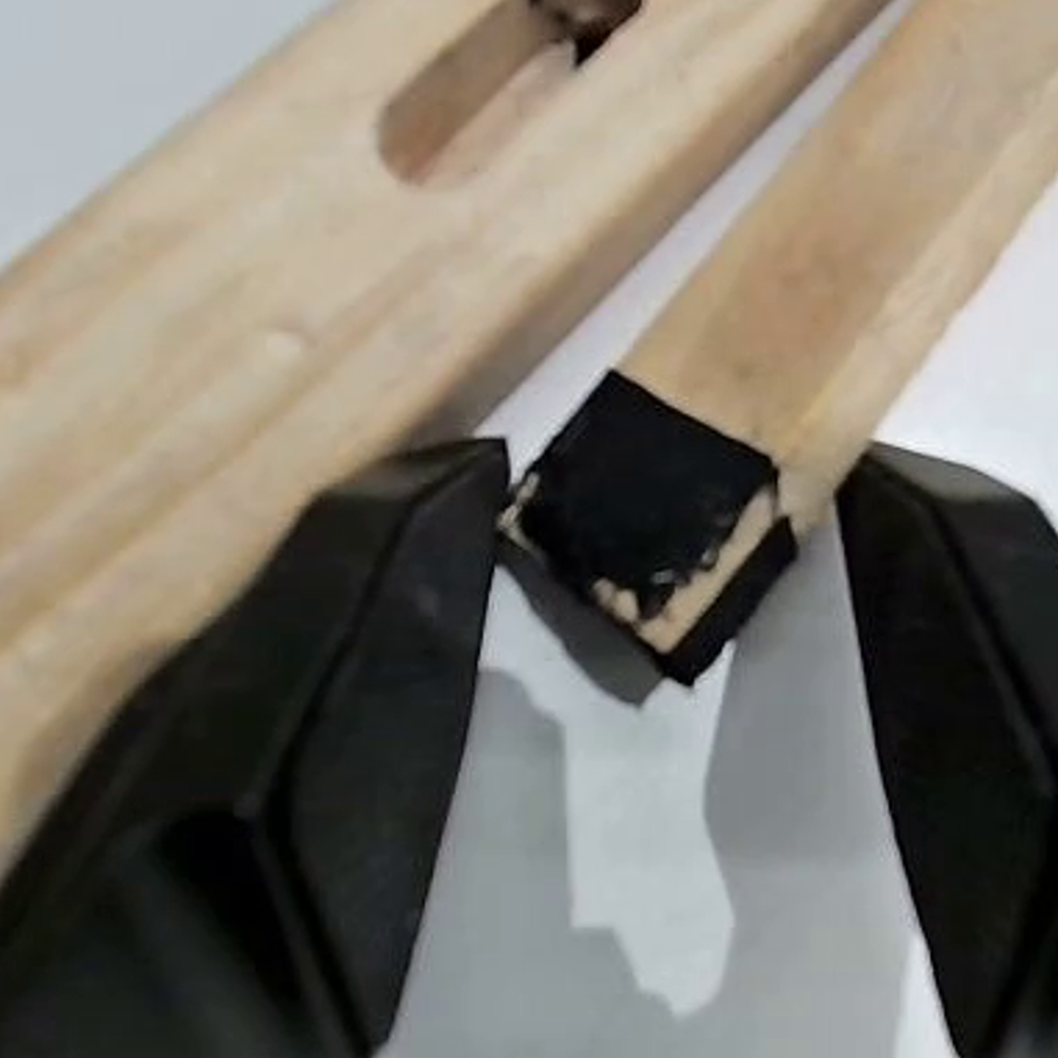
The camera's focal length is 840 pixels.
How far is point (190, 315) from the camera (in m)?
0.090
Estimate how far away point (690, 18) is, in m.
0.104
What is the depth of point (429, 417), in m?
0.091
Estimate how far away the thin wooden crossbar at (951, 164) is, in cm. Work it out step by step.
Physical size ≈ 2.7 cm
Endpoints: (853, 85), (1020, 220)
Size in pixels = sqrt((1020 - 853)^2 + (220 - 85)^2) = 215 px
Distance = focal length * physical size / size in pixels = 840 * 2.7 / 215 = 10.5 cm
